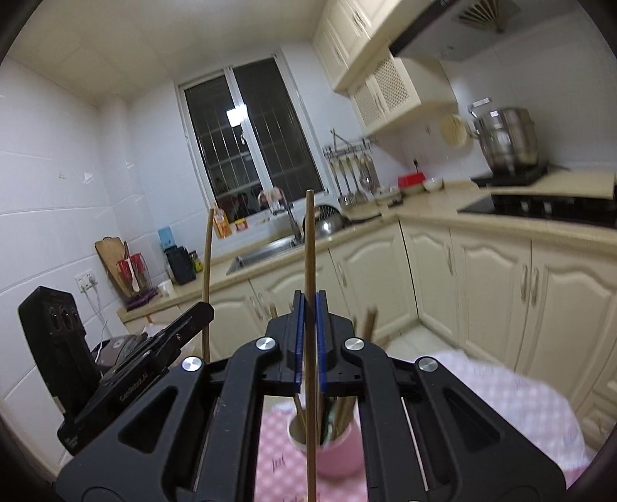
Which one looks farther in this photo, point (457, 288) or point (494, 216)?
point (457, 288)

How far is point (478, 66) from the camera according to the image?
0.758 meters

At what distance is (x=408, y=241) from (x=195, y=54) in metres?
2.039

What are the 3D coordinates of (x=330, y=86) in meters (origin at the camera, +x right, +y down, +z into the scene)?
(0.155, -1.207, 1.624)

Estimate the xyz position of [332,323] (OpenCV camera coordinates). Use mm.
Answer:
(9, 36, 94)

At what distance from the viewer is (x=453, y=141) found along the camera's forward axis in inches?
47.13

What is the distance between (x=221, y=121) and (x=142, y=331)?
1564 millimetres

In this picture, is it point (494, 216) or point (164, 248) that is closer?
point (494, 216)

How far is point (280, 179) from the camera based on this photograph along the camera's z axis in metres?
1.750

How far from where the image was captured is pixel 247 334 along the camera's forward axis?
3.827 feet

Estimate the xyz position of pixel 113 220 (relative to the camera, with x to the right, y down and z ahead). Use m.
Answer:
(-1.355, -0.120, 1.218)

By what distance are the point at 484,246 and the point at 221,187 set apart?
1.664m

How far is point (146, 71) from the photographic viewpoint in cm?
114.9

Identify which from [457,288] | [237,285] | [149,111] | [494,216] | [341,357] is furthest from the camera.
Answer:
[149,111]

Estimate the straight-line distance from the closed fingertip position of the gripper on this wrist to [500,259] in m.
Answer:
0.815

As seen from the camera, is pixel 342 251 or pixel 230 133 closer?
pixel 342 251

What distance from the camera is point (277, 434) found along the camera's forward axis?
0.301 metres

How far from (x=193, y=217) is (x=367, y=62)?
1592 mm

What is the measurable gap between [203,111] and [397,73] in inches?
56.21

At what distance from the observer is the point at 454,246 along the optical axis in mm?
861

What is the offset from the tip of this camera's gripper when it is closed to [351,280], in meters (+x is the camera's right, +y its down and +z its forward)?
(0.212, 0.187, 1.109)

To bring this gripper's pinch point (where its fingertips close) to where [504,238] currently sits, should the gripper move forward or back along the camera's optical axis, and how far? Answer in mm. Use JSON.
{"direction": "forward", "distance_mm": 455}

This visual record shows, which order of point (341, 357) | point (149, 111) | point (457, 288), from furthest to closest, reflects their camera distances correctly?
1. point (149, 111)
2. point (457, 288)
3. point (341, 357)

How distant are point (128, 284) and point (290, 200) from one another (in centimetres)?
127.4

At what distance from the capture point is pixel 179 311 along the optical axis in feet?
3.538

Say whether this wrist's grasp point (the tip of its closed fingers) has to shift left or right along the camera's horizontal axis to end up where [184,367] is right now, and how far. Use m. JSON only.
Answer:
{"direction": "left", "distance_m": 0.041}

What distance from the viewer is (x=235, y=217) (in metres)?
1.713
